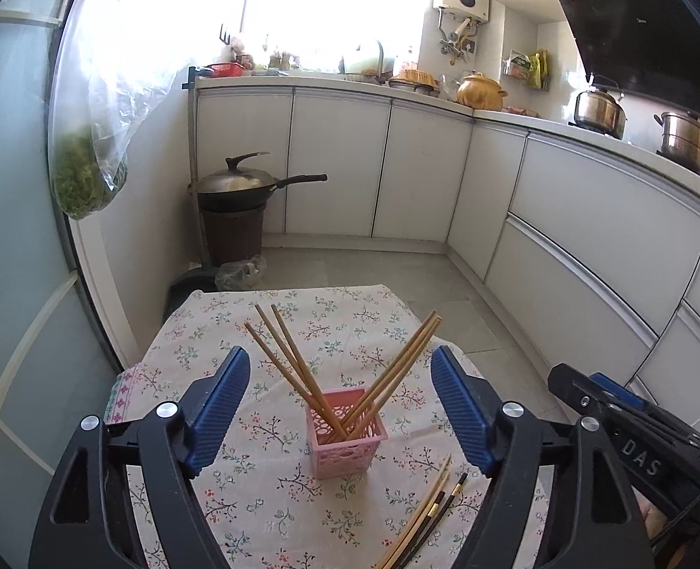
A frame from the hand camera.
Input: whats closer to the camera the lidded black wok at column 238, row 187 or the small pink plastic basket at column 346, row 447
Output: The small pink plastic basket
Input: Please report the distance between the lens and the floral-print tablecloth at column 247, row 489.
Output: 277 mm
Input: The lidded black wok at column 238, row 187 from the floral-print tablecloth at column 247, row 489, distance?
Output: 850 mm
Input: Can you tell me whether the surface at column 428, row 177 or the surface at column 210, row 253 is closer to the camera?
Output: The surface at column 210, row 253
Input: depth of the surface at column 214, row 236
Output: 988 mm
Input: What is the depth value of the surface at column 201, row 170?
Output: 1058 mm
